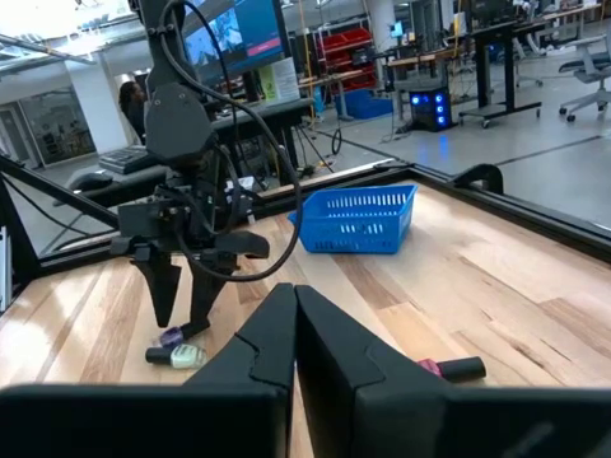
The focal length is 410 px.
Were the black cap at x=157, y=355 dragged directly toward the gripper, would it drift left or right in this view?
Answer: Right
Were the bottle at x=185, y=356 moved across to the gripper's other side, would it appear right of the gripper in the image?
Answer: Yes
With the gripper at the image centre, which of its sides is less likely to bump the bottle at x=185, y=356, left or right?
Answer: Right
